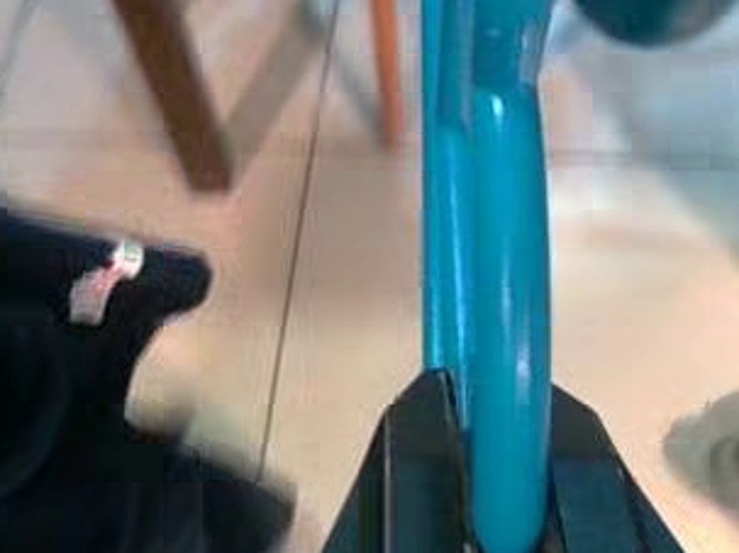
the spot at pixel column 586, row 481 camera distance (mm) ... 79
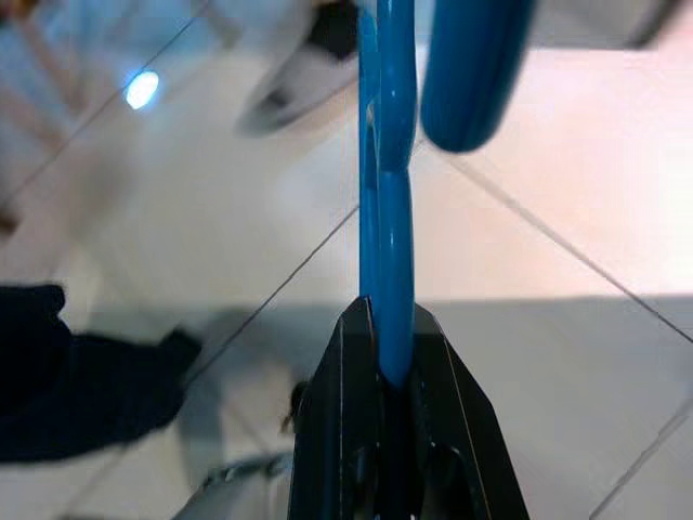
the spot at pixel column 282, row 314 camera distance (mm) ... 827
